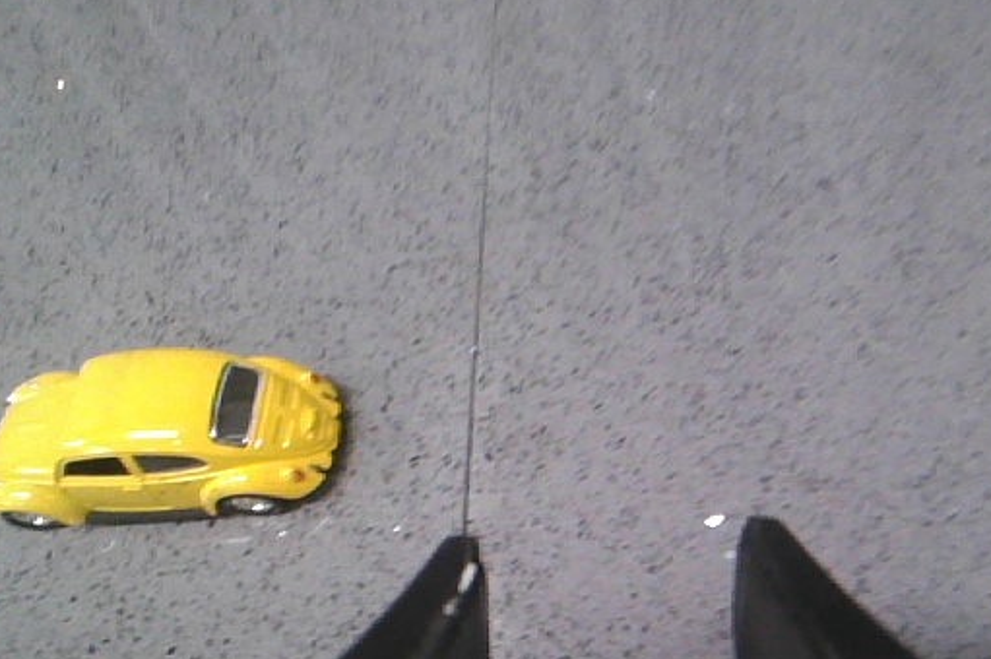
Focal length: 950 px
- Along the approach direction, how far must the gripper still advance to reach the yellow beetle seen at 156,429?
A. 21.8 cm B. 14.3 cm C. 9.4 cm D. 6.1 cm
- B.
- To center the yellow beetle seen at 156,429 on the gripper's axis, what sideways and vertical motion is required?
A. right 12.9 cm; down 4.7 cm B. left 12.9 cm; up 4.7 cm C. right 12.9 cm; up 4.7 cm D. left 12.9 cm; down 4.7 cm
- D.
